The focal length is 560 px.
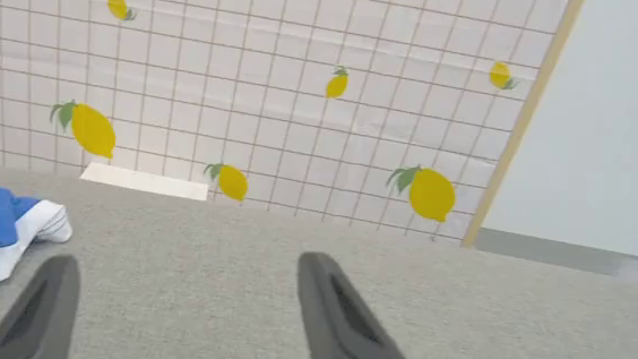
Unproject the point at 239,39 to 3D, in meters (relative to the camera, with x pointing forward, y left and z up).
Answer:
(0.867, 0.123, 0.217)

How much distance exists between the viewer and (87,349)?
0.833 feet

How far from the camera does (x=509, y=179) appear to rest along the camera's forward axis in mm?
1191

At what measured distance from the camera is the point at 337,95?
3.018ft

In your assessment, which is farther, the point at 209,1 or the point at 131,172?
the point at 131,172

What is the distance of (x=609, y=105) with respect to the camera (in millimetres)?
1148

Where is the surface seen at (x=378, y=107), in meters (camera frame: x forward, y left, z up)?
(0.934, -0.086, 0.113)

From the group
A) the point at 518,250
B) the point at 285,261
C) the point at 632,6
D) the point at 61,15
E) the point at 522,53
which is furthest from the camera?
the point at 518,250

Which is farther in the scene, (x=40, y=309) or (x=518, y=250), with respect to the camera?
(x=518, y=250)

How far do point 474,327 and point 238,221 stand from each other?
178 mm

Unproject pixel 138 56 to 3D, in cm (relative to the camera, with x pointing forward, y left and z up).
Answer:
(85.9, 28.3, 20.1)

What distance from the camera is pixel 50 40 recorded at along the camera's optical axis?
0.831 m

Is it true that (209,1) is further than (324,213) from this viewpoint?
No

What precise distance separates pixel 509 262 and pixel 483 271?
0.148 feet

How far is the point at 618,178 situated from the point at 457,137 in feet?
1.390

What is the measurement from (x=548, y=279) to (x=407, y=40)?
19.99 inches

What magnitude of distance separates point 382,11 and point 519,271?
0.511m

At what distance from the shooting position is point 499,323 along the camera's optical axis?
1.257 ft

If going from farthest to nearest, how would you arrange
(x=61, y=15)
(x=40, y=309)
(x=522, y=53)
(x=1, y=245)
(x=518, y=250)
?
1. (x=518, y=250)
2. (x=522, y=53)
3. (x=61, y=15)
4. (x=1, y=245)
5. (x=40, y=309)

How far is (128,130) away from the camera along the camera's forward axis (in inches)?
35.79

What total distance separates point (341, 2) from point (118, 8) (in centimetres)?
33.3

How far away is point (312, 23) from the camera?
87.1cm

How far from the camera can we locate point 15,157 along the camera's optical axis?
903 millimetres
